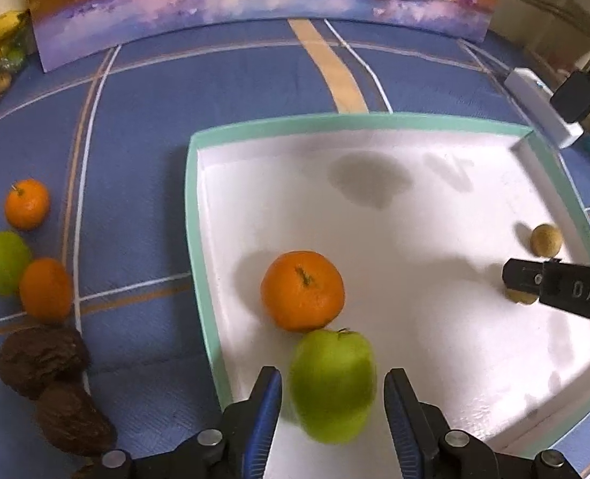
Input: Distance of pixel (189, 284) from camera < 3 inches?
Output: no
Input: depth from camera for pixel (372, 415)
Output: about 5.7 inches
Input: How far would I have to move to get from pixel (205, 454) to pixel (462, 114) in a straight line?
Output: about 12.5 inches
Input: camera to pixel (416, 335) distance pls
Output: about 6.5 inches
Input: From the camera, how far is pixel (205, 454)?
Output: about 2.5 inches
Input: Is pixel (213, 400) or is pixel (438, 291) the farther one from the camera?
Output: pixel (438, 291)
Input: how far away is pixel (462, 114) from the camera in this shot
Output: about 10.4 inches
